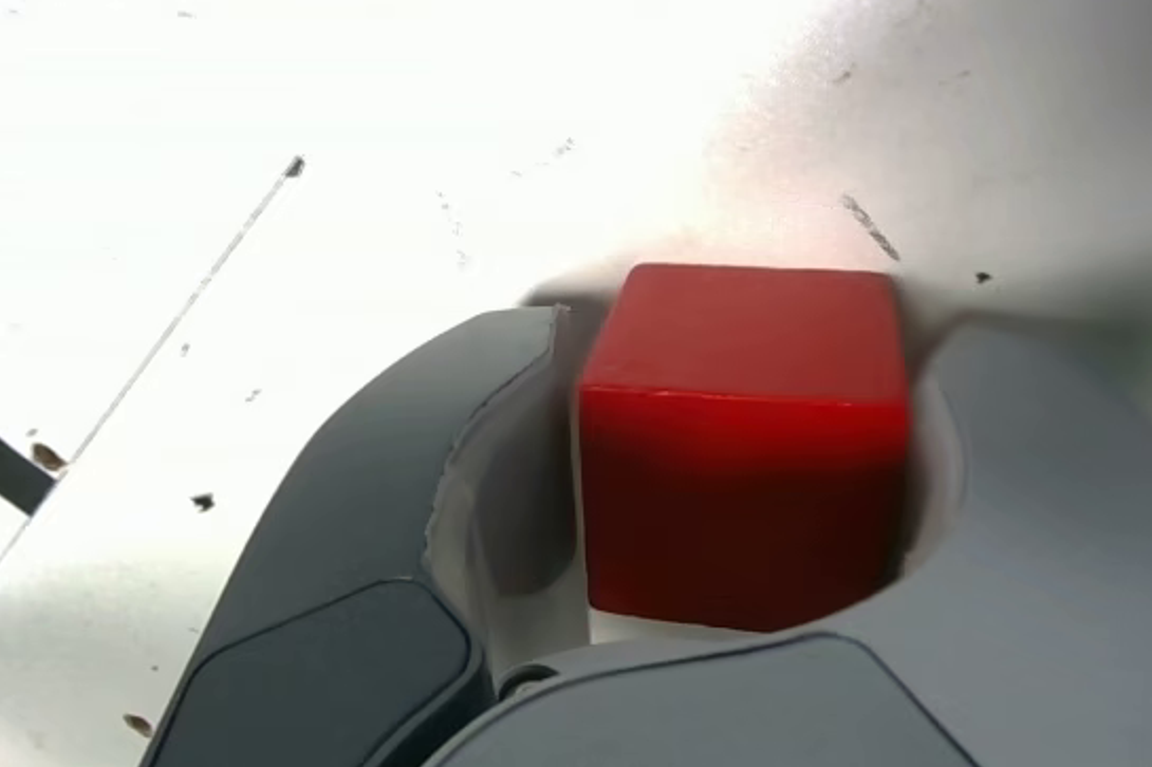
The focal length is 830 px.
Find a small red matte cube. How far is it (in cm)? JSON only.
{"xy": [747, 389], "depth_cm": 10.0}
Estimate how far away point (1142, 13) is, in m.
0.102
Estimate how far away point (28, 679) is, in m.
0.258
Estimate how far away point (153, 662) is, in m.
0.234
